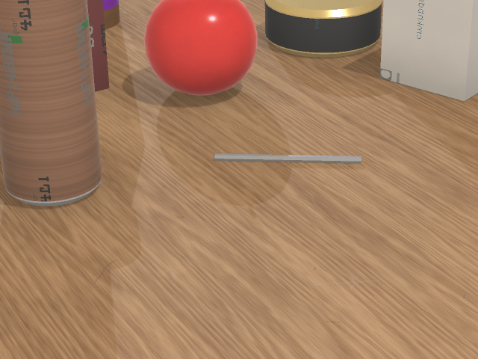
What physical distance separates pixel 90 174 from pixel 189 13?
14.2 centimetres

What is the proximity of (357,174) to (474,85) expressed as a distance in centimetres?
13.8

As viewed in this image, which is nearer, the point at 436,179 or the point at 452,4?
the point at 436,179

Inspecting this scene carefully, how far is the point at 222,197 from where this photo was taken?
1.876ft

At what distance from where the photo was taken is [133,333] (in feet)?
1.518

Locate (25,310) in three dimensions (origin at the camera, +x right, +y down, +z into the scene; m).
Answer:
(-0.096, 0.059, 0.479)

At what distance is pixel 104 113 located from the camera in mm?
674

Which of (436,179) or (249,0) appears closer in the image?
(436,179)

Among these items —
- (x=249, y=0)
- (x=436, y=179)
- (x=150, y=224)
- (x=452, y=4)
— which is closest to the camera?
(x=150, y=224)

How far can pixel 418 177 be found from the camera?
58.8 cm

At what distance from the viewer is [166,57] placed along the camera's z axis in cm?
66.3

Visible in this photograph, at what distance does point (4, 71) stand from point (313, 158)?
181 mm

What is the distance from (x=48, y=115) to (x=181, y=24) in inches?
5.79

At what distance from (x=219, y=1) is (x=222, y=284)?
23.4cm

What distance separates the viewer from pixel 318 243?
527 millimetres

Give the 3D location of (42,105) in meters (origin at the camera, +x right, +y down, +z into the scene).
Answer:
(-0.099, -0.037, 0.535)

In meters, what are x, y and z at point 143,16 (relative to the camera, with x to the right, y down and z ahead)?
(-0.076, -0.129, 0.842)

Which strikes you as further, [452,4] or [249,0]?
[249,0]

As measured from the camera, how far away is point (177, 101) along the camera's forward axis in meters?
0.689

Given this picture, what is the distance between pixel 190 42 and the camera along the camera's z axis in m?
0.654

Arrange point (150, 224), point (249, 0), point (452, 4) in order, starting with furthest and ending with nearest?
point (249, 0) > point (452, 4) > point (150, 224)

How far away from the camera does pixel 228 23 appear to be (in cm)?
66.0

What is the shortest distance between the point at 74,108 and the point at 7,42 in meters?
0.048
